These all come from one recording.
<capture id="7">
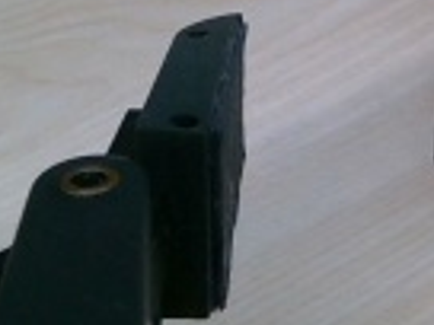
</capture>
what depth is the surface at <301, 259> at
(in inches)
Estimated at 7 inches.
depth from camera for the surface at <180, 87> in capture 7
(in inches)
I'd say 3 inches.
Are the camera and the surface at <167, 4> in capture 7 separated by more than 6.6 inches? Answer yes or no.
yes
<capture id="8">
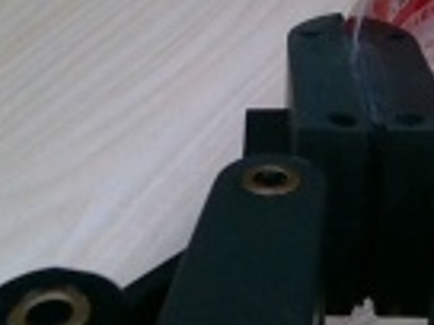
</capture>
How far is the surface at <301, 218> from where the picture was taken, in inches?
Roughly 3 inches.
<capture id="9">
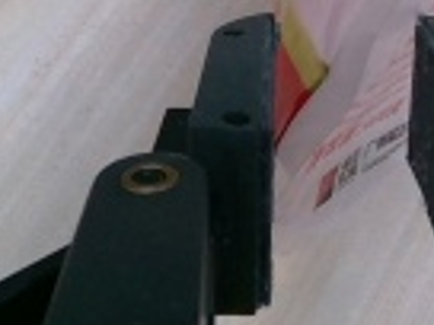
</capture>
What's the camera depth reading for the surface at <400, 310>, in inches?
8 inches, roughly.
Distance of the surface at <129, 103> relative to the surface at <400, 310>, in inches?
4 inches or so.
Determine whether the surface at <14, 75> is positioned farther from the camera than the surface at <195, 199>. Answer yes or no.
yes
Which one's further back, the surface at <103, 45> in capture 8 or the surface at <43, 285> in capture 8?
The surface at <103, 45> in capture 8 is deeper.
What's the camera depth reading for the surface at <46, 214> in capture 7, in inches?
It's about 3 inches away.
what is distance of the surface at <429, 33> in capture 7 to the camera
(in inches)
Somewhere near 9 inches.
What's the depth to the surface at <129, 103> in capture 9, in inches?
I'd say 8 inches.
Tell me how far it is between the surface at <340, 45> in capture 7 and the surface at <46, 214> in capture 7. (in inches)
Roughly 7 inches in a straight line.
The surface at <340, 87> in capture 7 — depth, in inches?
Close to 9 inches.
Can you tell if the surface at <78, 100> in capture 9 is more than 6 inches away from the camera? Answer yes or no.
yes
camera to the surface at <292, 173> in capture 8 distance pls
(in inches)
It's 3 inches away.
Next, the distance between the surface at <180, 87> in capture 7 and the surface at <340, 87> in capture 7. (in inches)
approx 5 inches
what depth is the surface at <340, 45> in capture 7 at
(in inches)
Estimated at 9 inches.
